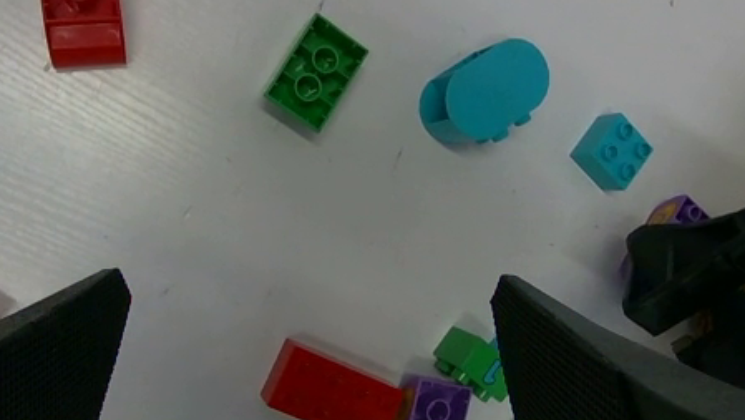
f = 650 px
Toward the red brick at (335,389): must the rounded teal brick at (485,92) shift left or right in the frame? left
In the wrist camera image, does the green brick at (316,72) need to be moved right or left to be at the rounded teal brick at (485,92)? right
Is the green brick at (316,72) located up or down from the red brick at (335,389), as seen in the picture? up
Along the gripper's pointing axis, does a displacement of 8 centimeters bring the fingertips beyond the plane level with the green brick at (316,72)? no
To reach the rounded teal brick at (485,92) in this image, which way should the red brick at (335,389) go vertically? up
